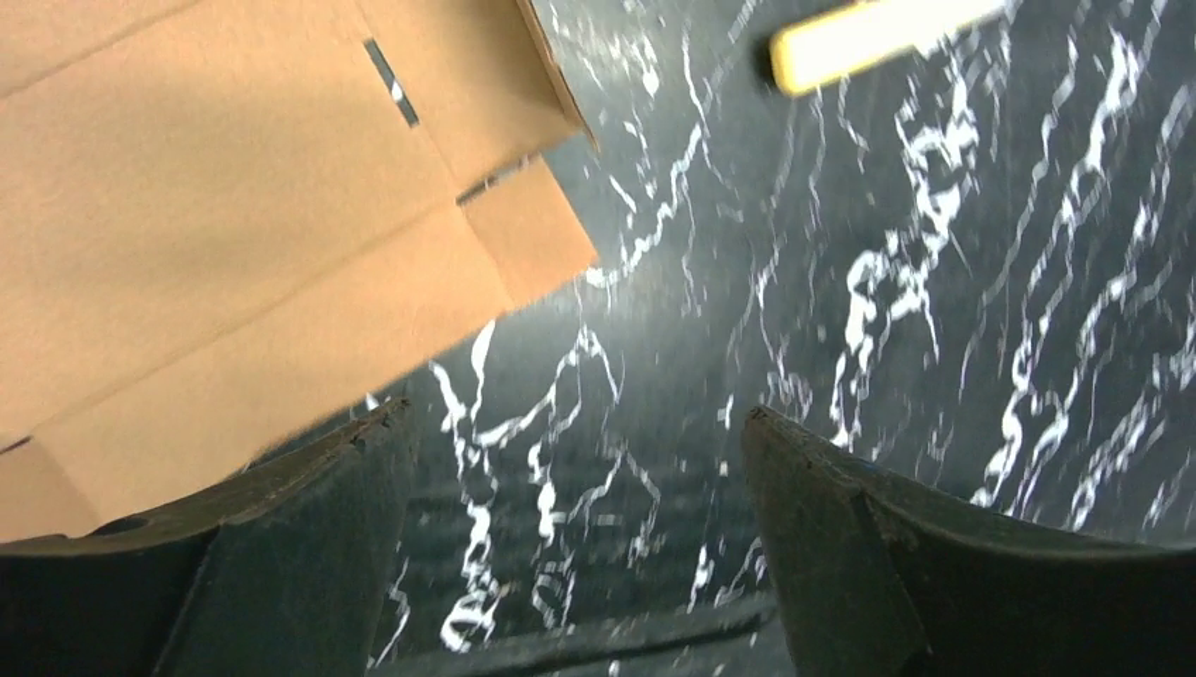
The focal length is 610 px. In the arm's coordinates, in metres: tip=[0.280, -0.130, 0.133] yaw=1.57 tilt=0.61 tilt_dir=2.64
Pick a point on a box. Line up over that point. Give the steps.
Box: at (275, 229)
Spot straight below the gripper: (499, 304)
Offset right in the picture ≈ -0.077 m
Offset up in the picture ≈ 0.031 m
Picture right, in the arm's axes = (cos(yaw), sin(yaw)) = (cos(1.57), sin(1.57)) = (0.001, 1.000)
Picture up, in the arm's axes = (-sin(yaw), cos(yaw)) = (-1.000, 0.001)
Move = offset right × picture right + offset up × picture up = -0.077 × (0.001, 1.000) + 0.031 × (-1.000, 0.001) = (-0.031, -0.077) m
Target = tip + move = (0.280, -0.130) + (-0.031, -0.077) = (0.249, -0.207) m
Distance to move = √((-0.031)² + (-0.077)²) = 0.083 m
Lined up before moving (within 0.02 m)? 0.083 ≥ 0.02, so no
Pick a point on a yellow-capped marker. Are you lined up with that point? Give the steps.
Yellow-capped marker: at (832, 45)
Spot straight below the gripper: (499, 304)
Offset right in the picture ≈ 0.136 m
Offset up in the picture ≈ 0.096 m
Picture right, in the arm's axes = (cos(yaw), sin(yaw)) = (cos(1.57), sin(1.57)) = (0.001, 1.000)
Picture up, in the arm's axes = (-sin(yaw), cos(yaw)) = (-1.000, 0.001)
Move = offset right × picture right + offset up × picture up = 0.136 × (0.001, 1.000) + 0.096 × (-1.000, 0.001) = (-0.096, 0.136) m
Target = tip + move = (0.280, -0.130) + (-0.096, 0.136) = (0.184, 0.006) m
Distance to move = √((-0.096)² + 0.136²) = 0.166 m
Lined up (within 0.02 m)? 0.166 ≥ 0.02, so no
